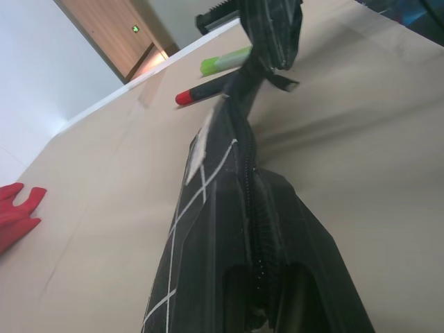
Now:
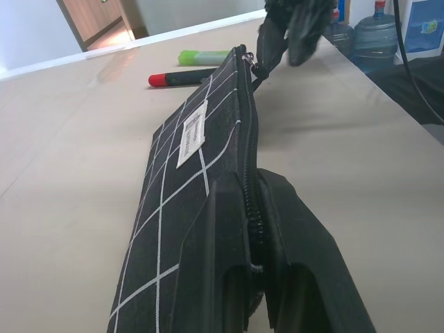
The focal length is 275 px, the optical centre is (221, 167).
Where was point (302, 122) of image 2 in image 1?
[335, 107]
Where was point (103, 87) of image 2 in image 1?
[139, 117]
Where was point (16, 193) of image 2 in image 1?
[80, 237]
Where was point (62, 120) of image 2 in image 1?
[109, 158]
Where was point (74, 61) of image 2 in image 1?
[115, 97]
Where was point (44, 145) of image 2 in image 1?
[97, 186]
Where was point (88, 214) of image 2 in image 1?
[135, 252]
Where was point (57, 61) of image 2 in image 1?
[102, 101]
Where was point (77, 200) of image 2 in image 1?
[125, 238]
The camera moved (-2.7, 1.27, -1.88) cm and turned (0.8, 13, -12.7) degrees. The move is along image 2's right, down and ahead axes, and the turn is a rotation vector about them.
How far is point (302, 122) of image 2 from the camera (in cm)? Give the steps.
In image 1: (335, 107)
Lens distortion: small
Corrected for the turn = (335, 107) rotated by (-0.8, -13, 12.7) degrees = (276, 133)
Shift in x = 276 − 302 = -26 px
Pixels from centre = 276 − 221 = 55 px
Depth = (focal length × move right − pixels from centre × move ahead) ÷ shift = (275 × (-2.7) − 55 × (-1.88)) ÷ (-26) = (-742.5 − (-103.4)) ÷ (-26) = -639.1 ÷ (-26) = 24.6 cm
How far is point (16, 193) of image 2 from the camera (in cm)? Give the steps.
In image 1: (80, 237)
Lens distortion: small
Corrected for the turn = (80, 237) rotated by (-0.8, -13, 12.7) degrees = (-27, 207)
Shift in x = -27 − 16 = -43 px
Pixels from centre = -27 − 221 = -248 px
Depth = (focal length × move right − pixels from centre × move ahead) ÷ shift = (275 × (-2.7) − (-248) × (-1.88)) ÷ (-43) = (-742.5 − 466.24) ÷ (-43) = -1208.74 ÷ (-43) = 28.1 cm
